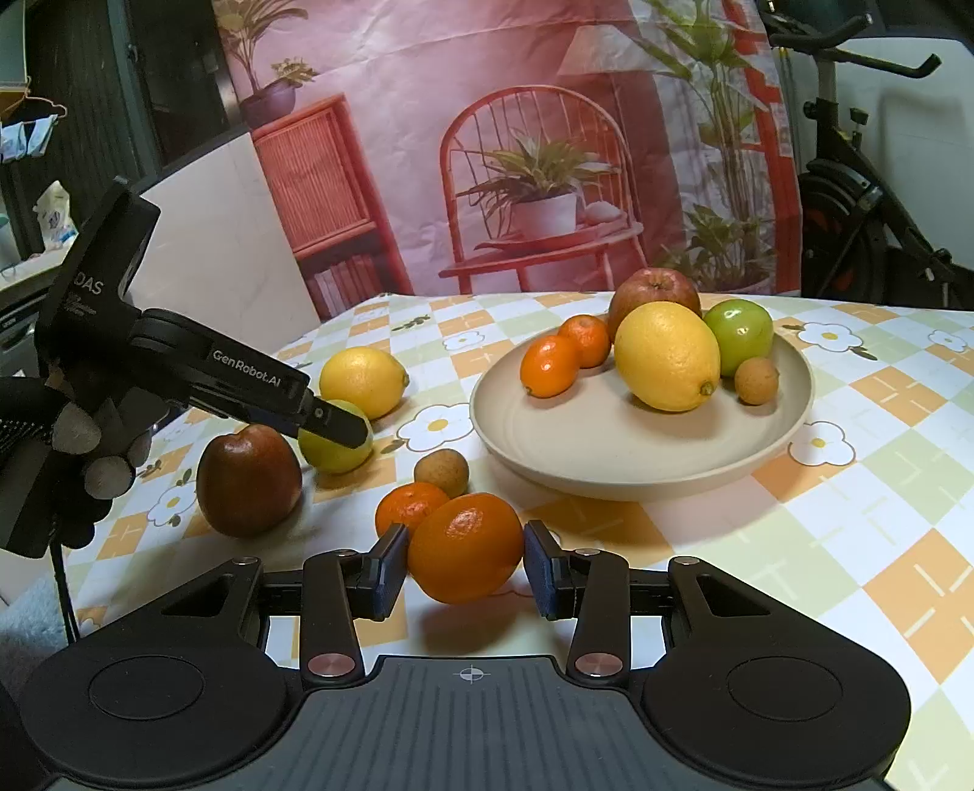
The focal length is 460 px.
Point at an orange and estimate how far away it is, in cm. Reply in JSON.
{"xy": [464, 550], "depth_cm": 12.5}
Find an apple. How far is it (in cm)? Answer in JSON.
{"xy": [654, 284], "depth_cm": 25.5}
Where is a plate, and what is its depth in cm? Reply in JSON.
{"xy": [593, 440], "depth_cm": 23.2}
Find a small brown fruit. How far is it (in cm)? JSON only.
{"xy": [755, 380], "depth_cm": 20.2}
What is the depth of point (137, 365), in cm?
16.6
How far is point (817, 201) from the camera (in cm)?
82.3
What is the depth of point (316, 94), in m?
0.676
